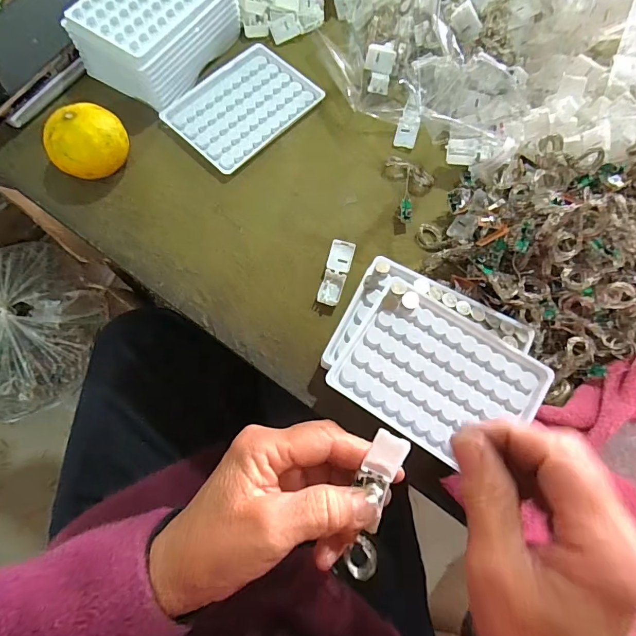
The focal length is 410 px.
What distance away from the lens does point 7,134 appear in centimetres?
37.3

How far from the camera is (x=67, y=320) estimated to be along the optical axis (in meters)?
0.873

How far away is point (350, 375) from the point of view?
0.927 feet

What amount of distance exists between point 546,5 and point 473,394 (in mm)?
375

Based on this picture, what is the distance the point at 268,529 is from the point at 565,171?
0.325 meters

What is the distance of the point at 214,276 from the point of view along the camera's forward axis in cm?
34.2

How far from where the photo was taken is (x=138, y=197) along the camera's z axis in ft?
1.194

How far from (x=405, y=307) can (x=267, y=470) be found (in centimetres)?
14.6

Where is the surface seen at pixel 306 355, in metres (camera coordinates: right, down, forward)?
(-0.009, 0.029, 0.322)

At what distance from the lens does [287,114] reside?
1.277 ft

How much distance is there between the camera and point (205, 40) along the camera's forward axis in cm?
38.8

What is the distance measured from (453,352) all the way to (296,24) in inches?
14.32

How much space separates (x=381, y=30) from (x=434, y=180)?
154 millimetres

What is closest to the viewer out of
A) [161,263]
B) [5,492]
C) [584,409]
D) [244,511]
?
[244,511]

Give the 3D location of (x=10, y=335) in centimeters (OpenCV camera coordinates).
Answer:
(-62.9, 3.5, 84.4)

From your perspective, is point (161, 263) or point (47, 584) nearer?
point (47, 584)

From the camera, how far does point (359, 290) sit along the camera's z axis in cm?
31.0

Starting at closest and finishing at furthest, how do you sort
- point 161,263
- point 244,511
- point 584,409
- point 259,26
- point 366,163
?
point 244,511, point 584,409, point 161,263, point 366,163, point 259,26

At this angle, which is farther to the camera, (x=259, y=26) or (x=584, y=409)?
(x=259, y=26)

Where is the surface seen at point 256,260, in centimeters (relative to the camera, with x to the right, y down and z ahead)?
(-5.2, -4.9, 34.7)

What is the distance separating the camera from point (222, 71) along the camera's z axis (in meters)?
0.405

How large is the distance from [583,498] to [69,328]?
3.130 feet

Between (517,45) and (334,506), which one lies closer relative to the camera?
(334,506)
